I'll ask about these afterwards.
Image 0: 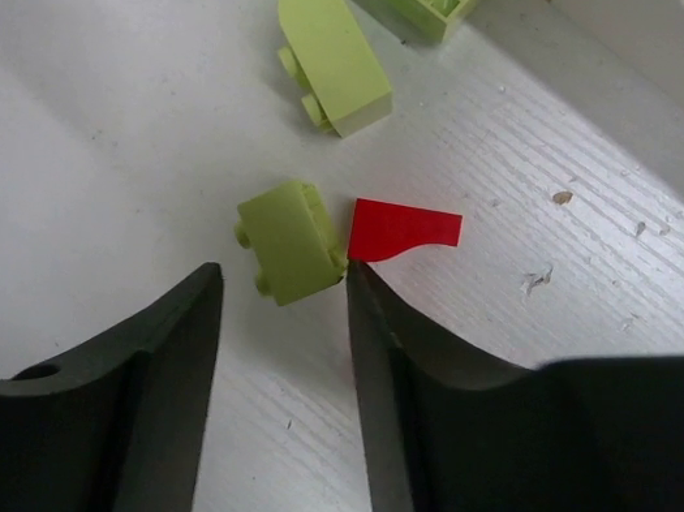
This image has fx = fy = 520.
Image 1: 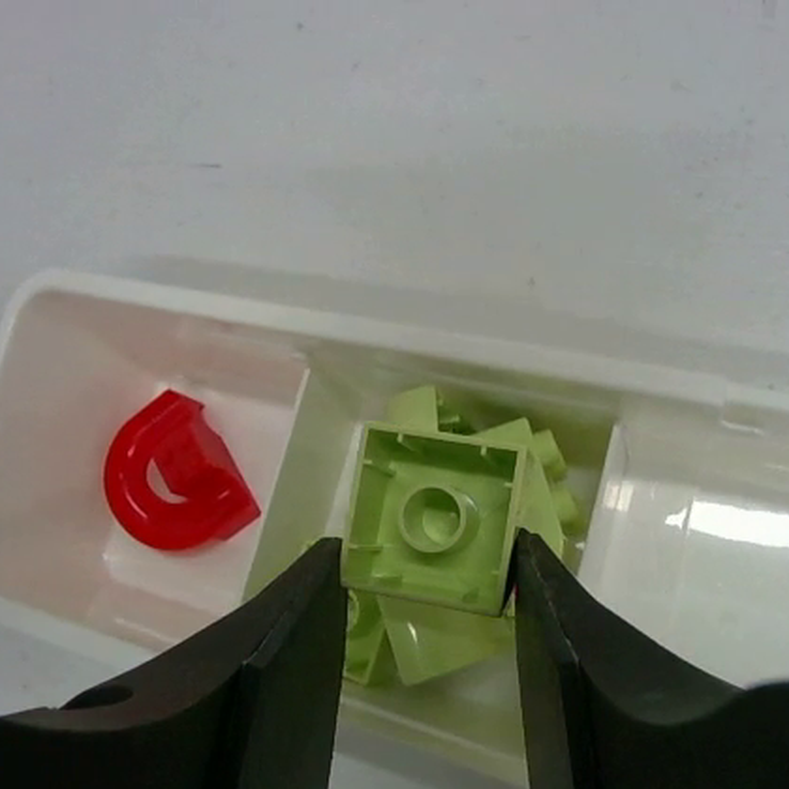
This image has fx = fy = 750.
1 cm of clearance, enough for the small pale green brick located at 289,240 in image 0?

No.

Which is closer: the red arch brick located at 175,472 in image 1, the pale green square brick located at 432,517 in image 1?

The pale green square brick is closest.

